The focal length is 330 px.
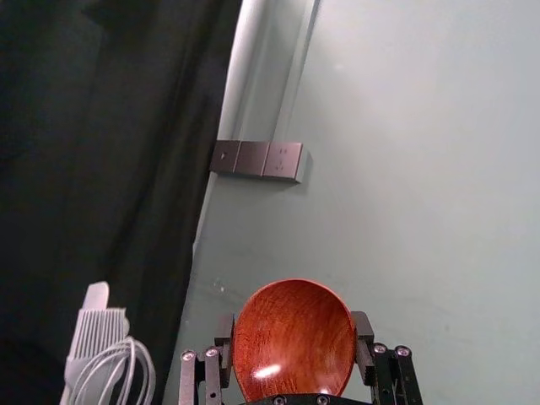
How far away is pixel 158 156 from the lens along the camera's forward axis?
0.82 metres

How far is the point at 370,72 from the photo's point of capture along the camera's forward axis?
72.4 centimetres

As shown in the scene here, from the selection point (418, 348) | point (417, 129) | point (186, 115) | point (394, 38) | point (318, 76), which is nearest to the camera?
point (418, 348)

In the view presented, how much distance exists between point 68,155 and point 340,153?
58.6cm

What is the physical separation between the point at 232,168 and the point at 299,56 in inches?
12.84

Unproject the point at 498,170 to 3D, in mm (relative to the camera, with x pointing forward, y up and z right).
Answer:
(574, 58, 398)

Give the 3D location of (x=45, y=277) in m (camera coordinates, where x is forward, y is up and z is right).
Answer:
(0.702, -0.158, -0.477)

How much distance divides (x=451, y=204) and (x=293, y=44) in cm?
54.8

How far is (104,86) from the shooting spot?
0.74m

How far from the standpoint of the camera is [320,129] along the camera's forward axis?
76.2 centimetres

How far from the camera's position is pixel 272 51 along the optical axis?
87.6 cm

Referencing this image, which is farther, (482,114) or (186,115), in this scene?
(186,115)

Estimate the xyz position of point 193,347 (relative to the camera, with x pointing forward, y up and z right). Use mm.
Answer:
(839, -365, -193)

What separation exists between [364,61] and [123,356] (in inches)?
28.89

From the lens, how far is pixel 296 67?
829mm

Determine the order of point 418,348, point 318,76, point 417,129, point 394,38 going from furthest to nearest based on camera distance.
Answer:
point 318,76
point 394,38
point 417,129
point 418,348

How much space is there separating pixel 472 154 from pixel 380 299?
316mm

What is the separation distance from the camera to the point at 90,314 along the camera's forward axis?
0.777 ft

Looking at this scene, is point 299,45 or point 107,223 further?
point 299,45

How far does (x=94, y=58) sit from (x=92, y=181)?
270 mm

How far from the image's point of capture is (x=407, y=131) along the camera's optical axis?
2.175ft

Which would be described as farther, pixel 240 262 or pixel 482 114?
pixel 240 262

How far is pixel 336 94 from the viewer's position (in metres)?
0.76
